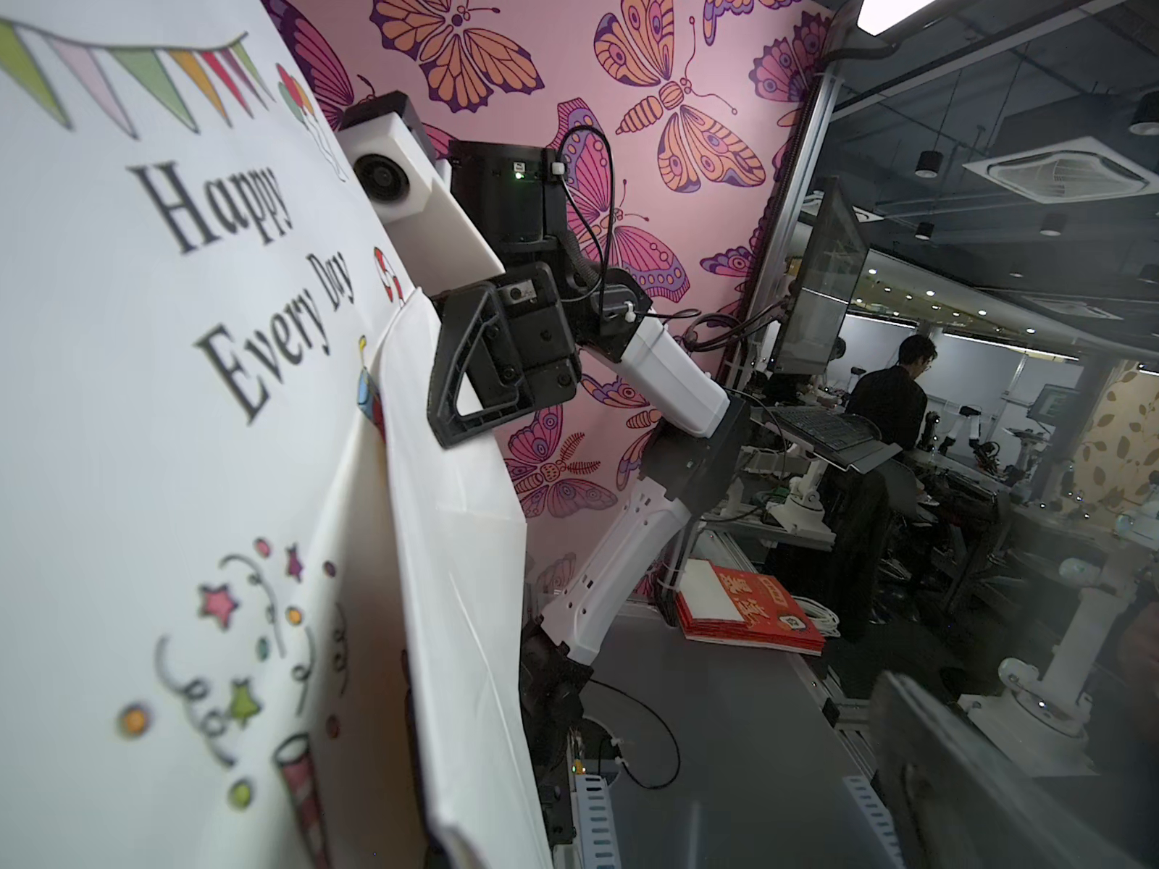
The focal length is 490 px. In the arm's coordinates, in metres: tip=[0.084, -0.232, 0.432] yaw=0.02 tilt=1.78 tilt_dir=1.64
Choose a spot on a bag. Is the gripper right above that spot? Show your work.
Bag: pixel (153, 376)
Where the gripper would land: below the image
Offset right in the image ≈ -0.080 m
Offset up in the image ≈ -0.012 m, ignoring height (the point only appears above the landing spot because of the viewpoint)
Image right, in the arm's axes = (cos(yaw), sin(yaw)) = (cos(0.02), sin(0.02)) = (1.000, 0.020)
Image up, in the arm's axes = (-sin(yaw), cos(yaw)) = (-0.020, 1.000)
Move = offset right · image right + offset up · image up = -0.080 · (1.000, 0.020) + (-0.012) · (-0.020, 1.000) = (-0.080, -0.014) m
New position = tip + move = (0.084, -0.232) + (-0.080, -0.014) = (0.004, -0.246) m
Length of the move = √((-0.080)² + (-0.014)²) = 0.081 m
Lined up (within 0.02 m)? 0.081 ≥ 0.02, so no
